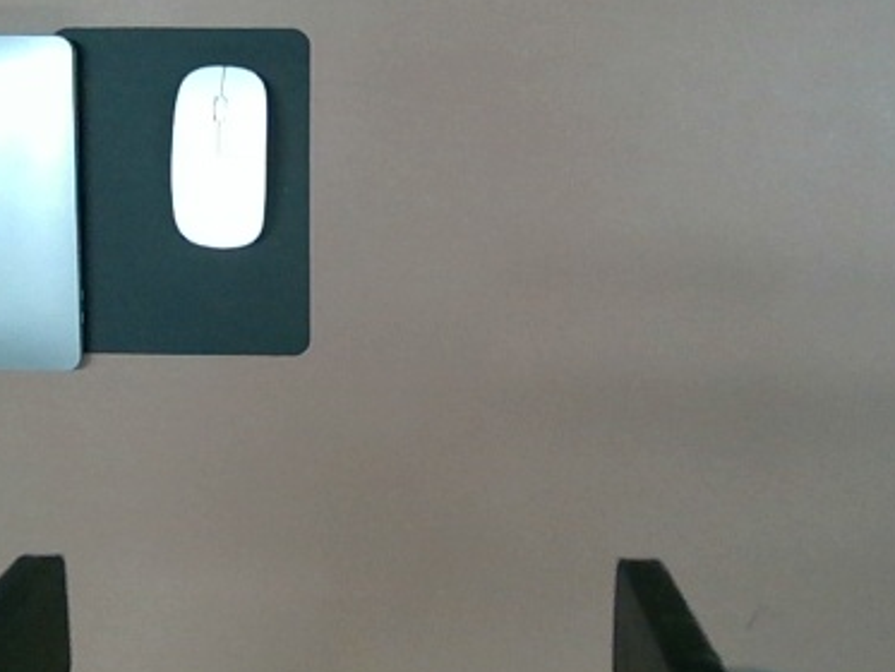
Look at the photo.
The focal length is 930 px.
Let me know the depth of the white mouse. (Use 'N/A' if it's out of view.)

57.6 centimetres.

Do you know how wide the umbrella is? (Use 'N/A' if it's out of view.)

N/A

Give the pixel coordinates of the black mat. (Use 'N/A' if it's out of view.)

[200, 306]

